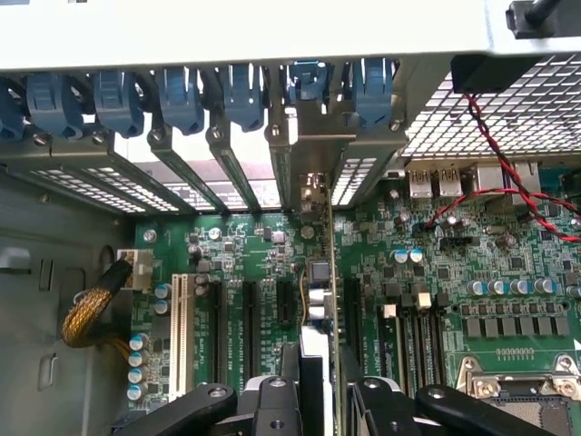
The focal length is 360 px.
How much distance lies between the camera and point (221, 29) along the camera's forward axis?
84 mm

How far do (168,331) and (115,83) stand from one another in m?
0.15

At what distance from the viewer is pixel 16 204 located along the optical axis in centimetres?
14.3

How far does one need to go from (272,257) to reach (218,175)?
3.05 inches

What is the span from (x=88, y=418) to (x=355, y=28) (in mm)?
216

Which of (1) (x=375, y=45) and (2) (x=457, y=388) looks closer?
(1) (x=375, y=45)

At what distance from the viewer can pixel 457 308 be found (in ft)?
0.70

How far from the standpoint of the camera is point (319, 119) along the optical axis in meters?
0.12

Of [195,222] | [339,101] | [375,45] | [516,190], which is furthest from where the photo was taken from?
[195,222]

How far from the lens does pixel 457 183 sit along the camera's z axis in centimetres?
21.3

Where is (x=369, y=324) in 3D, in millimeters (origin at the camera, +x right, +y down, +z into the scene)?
(48, 62, 214)

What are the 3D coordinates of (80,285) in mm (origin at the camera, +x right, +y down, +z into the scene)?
(-108, 33, 182)

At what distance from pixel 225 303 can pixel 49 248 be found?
0.323ft

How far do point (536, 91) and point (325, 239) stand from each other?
0.13 metres

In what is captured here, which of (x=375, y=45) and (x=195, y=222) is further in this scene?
(x=195, y=222)

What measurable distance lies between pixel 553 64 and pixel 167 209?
0.626ft

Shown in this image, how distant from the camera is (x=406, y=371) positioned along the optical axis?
208mm

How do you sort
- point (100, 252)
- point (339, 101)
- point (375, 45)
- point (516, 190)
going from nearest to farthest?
point (375, 45)
point (339, 101)
point (516, 190)
point (100, 252)

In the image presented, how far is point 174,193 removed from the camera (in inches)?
7.29

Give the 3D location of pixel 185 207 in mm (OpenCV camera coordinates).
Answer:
(-61, -9, 210)

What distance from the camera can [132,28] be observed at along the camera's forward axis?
0.08 meters

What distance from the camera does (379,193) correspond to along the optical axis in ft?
0.74

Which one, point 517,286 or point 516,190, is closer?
point 516,190
